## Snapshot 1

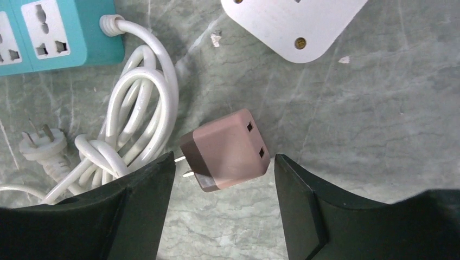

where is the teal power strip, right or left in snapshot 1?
Left
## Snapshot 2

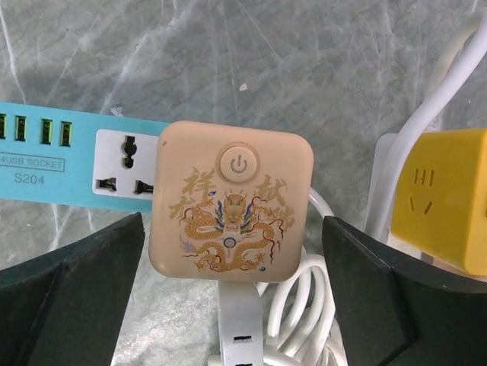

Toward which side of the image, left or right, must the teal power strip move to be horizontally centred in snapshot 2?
Right
